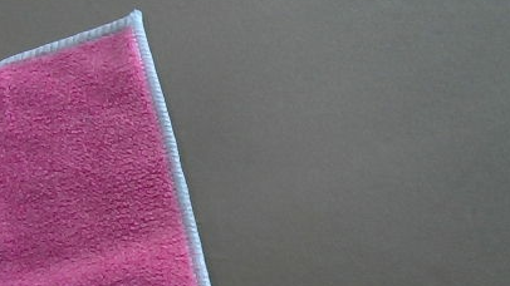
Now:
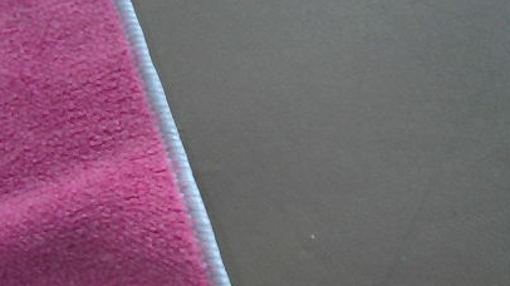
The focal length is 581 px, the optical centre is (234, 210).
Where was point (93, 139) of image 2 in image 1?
[133, 225]
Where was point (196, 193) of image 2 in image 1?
[205, 275]
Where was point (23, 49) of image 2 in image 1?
[85, 148]
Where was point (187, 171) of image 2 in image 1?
[200, 257]
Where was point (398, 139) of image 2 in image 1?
[360, 249]
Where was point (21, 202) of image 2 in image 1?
[77, 269]
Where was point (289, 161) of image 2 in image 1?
[277, 257]
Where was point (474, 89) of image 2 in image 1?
[421, 216]
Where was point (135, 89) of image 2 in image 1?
[166, 189]
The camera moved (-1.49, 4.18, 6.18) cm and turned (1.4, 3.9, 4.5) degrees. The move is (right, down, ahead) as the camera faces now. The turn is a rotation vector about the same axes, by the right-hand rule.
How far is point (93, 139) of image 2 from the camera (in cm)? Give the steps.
Match in image 1: (133, 225)
Lens distortion: small
With the camera's turn undone = (133, 225) rotated by (-1.4, -3.9, -4.5) degrees = (94, 249)
Disparity in y = 249 − 139 = 110 px
Pixels from centre = 249 − 210 = 39 px
Depth = (focal length × move down − pixels from centre × move ahead) ÷ disparity = (581 × 4.18 − 39 × 6.18) ÷ 110 = (2428.58 − 241.02) ÷ 110 = 2187.56 ÷ 110 = 19.9 cm
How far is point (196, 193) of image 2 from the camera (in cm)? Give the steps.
Match in image 1: (205, 275)
Lens distortion: small
With the camera's turn undone = (205, 275) rotated by (-1.4, -3.9, -4.5) degrees = (171, 293)
Disparity in y = 293 − 193 = 100 px
Pixels from centre = 293 − 210 = 83 px
Depth = (focal length × move down − pixels from centre × move ahead) ÷ disparity = (581 × 4.18 − 83 × 6.18) ÷ 100 = (2428.58 − 512.94) ÷ 100 = 1915.64 ÷ 100 = 19.2 cm
